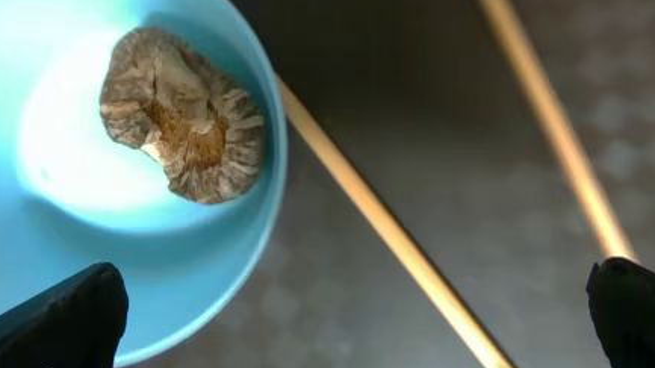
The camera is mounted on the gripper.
How far away does the blue bowl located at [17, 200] sit from the point where this was shot? A rough figure will do. Say it as you would aloud.
sixteen centimetres
Find the left/right offset of the blue bowl relative to the tips of the gripper. A rough figure will do. Say it as you would aloud.
left by eleven centimetres
